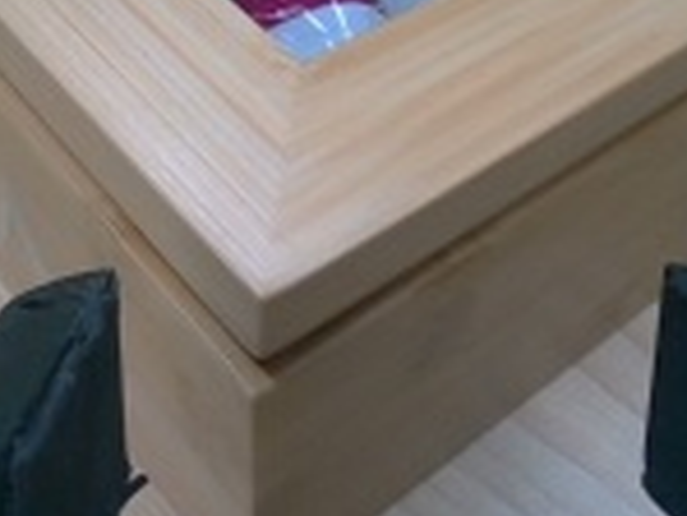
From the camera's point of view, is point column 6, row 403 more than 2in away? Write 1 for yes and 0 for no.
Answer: 1
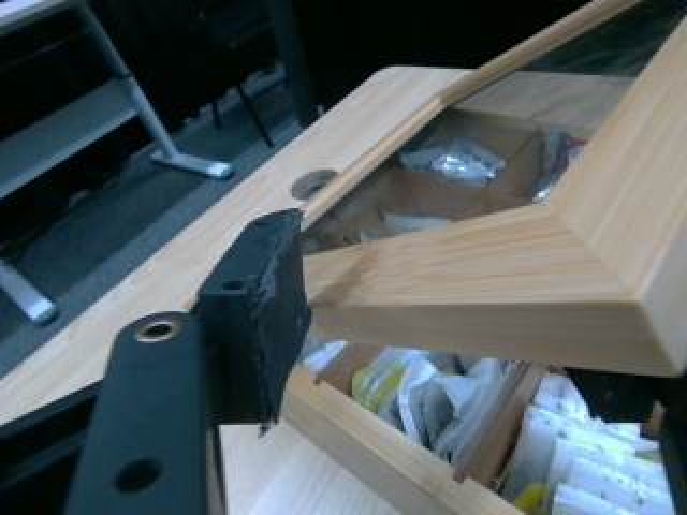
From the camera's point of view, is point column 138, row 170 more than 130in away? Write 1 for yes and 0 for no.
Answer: 0
